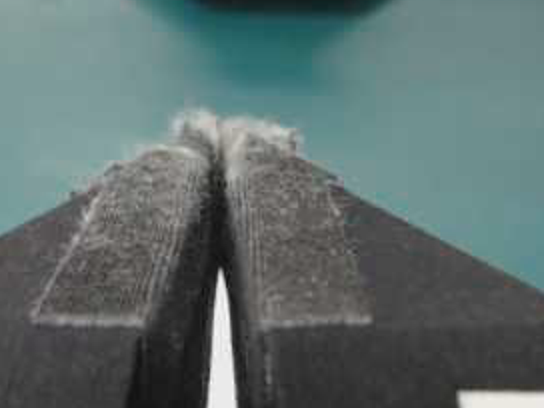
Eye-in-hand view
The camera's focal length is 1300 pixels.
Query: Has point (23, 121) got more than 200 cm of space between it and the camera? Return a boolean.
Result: False
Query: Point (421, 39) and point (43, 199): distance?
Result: Roughly 24.6 cm.
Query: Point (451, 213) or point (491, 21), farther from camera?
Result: I'd go with point (491, 21).
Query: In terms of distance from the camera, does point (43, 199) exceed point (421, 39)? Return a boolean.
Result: False
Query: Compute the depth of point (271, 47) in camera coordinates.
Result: I'd say 71.9 cm.
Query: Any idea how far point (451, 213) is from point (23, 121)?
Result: My estimate is 21.9 cm.
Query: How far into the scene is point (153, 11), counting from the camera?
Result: It's about 74.5 cm away.
